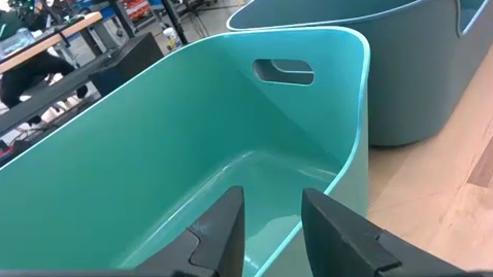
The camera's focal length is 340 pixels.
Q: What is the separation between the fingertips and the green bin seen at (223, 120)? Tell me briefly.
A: The gap is 20.4cm.
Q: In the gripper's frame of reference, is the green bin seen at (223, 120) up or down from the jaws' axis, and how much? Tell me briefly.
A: It's 3.1cm down in the gripper's frame.
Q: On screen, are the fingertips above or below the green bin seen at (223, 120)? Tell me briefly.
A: The fingertips appear below the green bin seen at (223, 120) in the photo.
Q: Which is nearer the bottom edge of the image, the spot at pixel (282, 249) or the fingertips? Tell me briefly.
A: The spot at pixel (282, 249) is nearer the bottom of the image than the fingertips.
